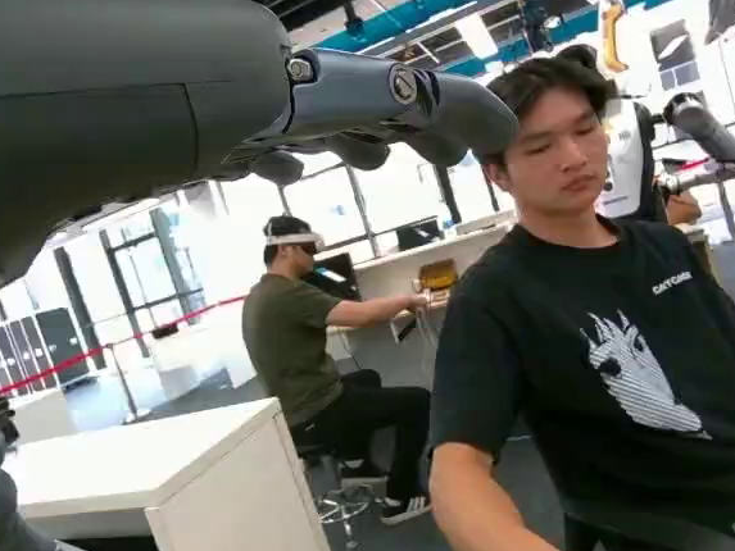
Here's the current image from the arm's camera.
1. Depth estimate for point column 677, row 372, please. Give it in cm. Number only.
55.7
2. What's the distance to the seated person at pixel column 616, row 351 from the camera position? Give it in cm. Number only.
55.7
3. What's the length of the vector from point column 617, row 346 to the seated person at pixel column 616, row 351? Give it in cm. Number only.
0.6
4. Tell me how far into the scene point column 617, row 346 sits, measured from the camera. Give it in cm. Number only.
55.9
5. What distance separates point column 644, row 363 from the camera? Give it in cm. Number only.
55.7
